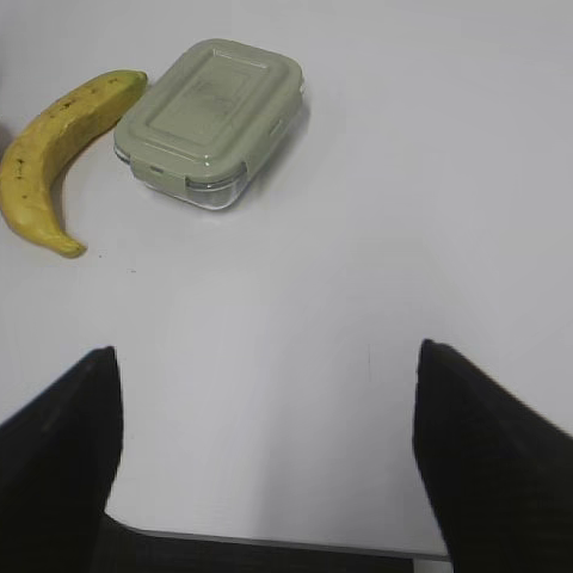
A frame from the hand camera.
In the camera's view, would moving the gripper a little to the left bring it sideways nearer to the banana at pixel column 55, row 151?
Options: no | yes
yes
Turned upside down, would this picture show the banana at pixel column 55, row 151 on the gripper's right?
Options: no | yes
yes
